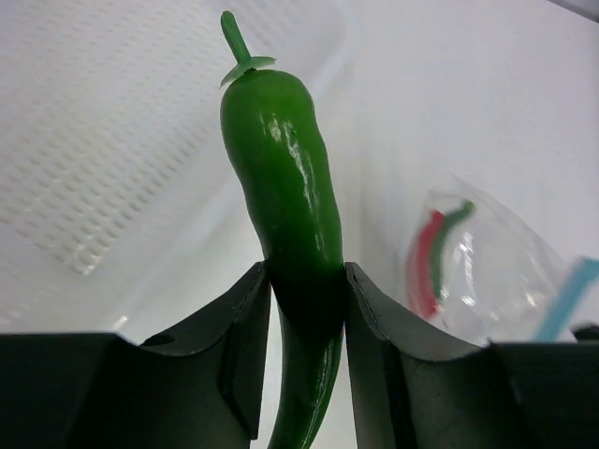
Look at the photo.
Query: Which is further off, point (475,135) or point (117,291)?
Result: Point (475,135).
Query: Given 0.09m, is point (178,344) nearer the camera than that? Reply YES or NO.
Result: YES.
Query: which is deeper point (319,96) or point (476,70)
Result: Point (476,70).
